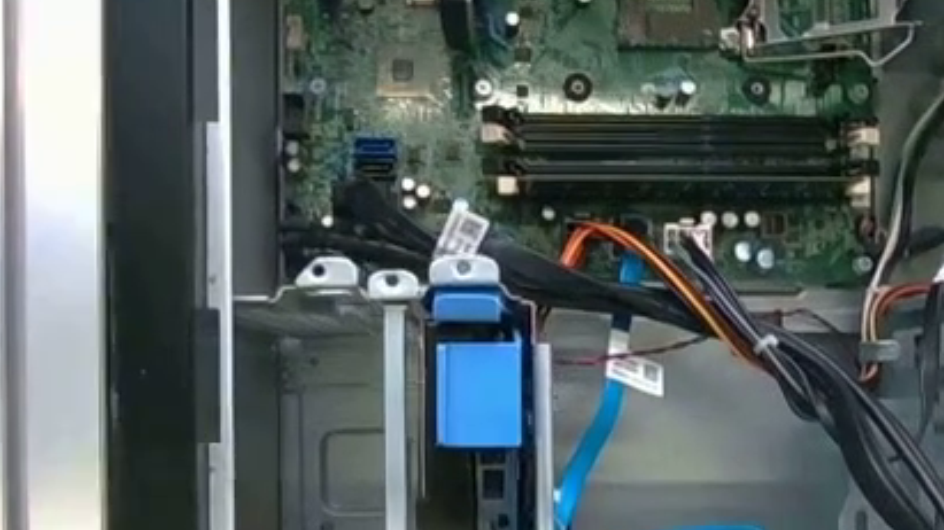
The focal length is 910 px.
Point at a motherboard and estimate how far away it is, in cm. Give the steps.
Position in the image: (556, 24)
Edge pixels: (283, 52), (876, 52)
Span in the image = 876 - 283 = 593 px
Physical span: about 24.1 cm
Distance = focal length * physical span / span in the image = 910 * 24.1 / 593 = 37.0 cm
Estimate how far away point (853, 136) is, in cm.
36.5
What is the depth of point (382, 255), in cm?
31.1
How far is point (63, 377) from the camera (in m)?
0.376
